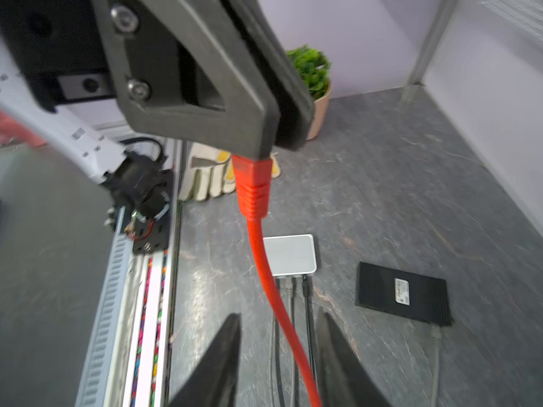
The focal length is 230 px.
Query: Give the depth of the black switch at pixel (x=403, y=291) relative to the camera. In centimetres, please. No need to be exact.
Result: 38 centimetres
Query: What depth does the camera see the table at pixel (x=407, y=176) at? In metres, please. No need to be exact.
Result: 0.51 metres
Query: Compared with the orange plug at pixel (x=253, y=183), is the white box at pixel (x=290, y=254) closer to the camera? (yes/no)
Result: no
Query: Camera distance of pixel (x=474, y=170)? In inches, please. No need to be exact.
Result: 20 inches
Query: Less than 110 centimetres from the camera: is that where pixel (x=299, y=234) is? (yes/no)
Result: yes
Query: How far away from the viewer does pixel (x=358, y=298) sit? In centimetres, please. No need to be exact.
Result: 38 centimetres
